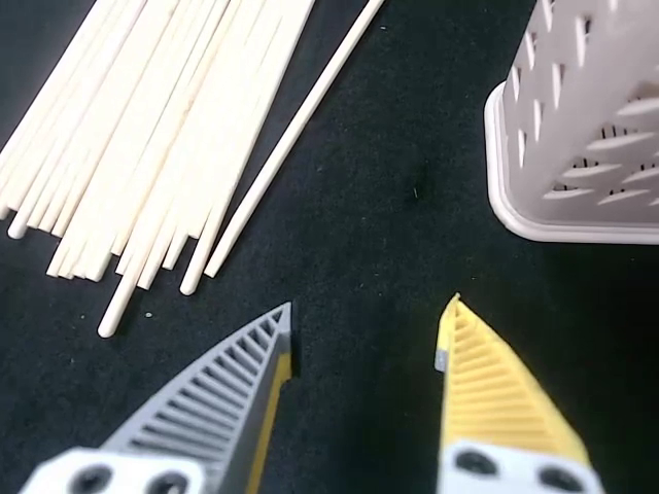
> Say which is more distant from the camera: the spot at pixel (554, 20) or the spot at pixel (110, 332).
spot at pixel (110, 332)
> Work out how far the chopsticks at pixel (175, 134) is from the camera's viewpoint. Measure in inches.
8.0
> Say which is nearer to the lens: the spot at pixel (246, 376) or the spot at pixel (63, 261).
spot at pixel (246, 376)
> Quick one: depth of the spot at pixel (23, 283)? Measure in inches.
7.4
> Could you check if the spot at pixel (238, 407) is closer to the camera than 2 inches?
Nope
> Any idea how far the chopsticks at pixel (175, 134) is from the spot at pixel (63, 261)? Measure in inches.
2.7
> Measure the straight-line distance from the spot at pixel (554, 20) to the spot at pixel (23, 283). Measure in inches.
8.1
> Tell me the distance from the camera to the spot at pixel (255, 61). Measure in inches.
8.4
